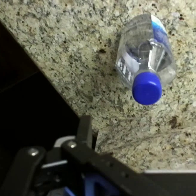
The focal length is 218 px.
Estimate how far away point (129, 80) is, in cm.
25.5
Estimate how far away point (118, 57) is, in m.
0.271
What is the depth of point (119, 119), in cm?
47.4
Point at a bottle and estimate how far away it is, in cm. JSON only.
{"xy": [146, 61], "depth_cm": 23.4}
